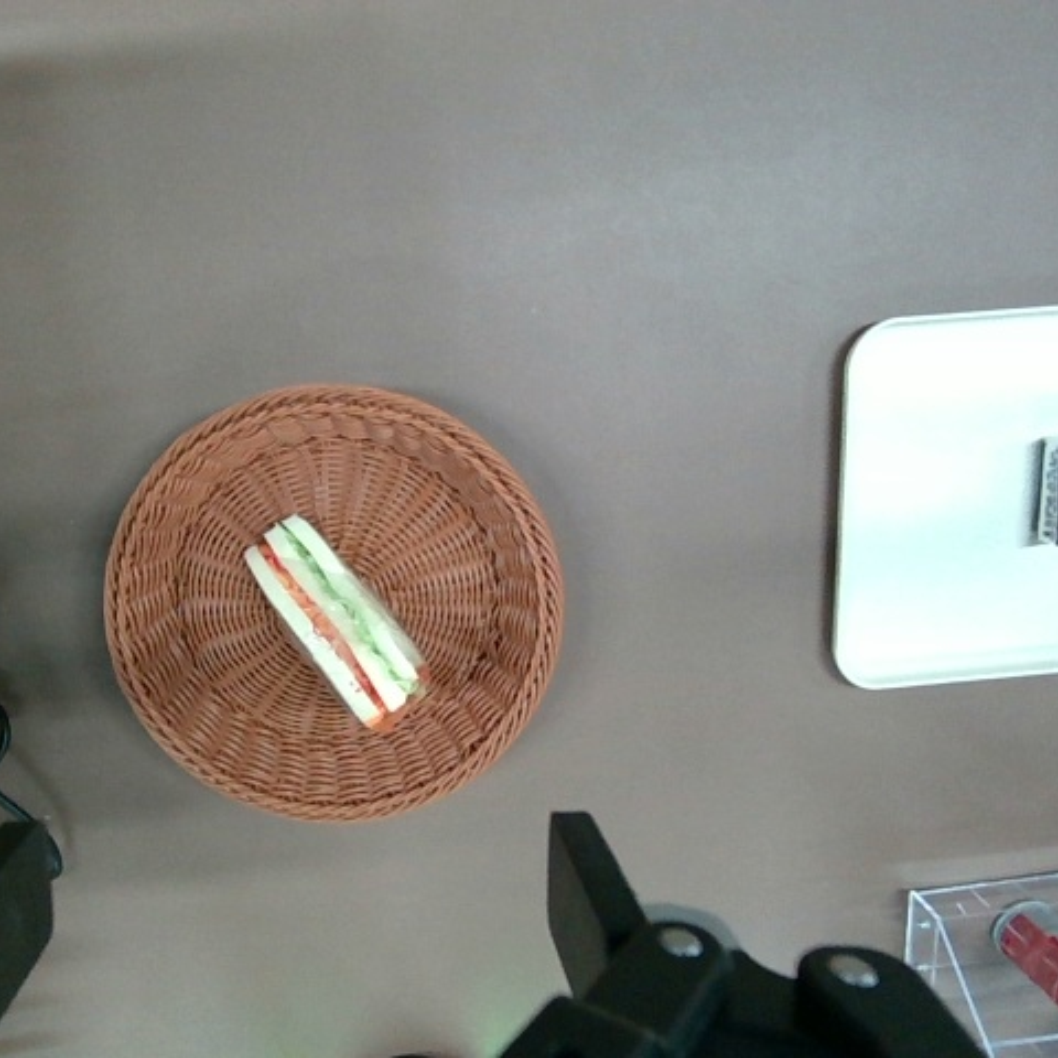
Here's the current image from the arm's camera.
If only a small patch of counter is free, is the sandwich the better one to put there rather than the basket at <413, 497>?
yes

Suppose you set the sandwich and the basket at <413, 497> one over the other. Which one could be fully concealed beneath the other, the basket at <413, 497> or the sandwich?
the sandwich

Suppose the photo fades out column by column, beginning on the right. Is the sandwich gone before the middle of the picture?
no

